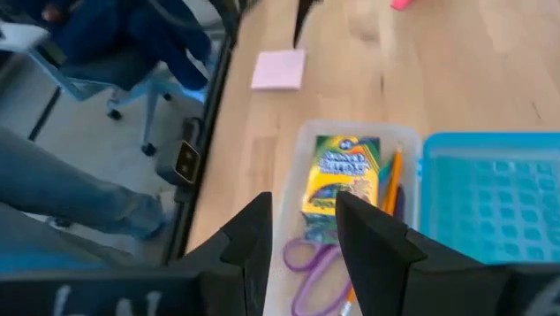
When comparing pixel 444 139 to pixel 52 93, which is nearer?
pixel 444 139

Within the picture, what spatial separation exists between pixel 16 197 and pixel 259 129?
660mm

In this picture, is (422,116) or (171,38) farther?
(171,38)

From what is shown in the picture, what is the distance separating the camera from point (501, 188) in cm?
28.4

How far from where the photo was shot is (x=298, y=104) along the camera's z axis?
1.305ft

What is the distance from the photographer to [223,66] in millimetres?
458

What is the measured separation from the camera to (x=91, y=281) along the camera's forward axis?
3.3 cm

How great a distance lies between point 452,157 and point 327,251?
0.172m

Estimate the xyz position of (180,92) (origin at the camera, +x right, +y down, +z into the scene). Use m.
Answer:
(-0.486, -0.320, 1.391)

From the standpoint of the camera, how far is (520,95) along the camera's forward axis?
339 mm

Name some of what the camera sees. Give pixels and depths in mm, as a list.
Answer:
- orange pencil (394,178): 305 mm
- yellow-green crayon box (343,176): 294 mm
- purple-handled scissors (312,265): 290 mm

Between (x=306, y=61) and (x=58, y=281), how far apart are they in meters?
0.438

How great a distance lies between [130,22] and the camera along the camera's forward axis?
93.9 centimetres

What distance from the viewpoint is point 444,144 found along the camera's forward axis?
311 millimetres

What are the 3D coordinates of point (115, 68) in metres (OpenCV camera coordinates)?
(-0.611, -0.331, 1.048)

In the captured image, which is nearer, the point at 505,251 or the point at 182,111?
the point at 505,251

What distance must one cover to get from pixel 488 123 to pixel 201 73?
1.113m

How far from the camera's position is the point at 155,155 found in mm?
1340
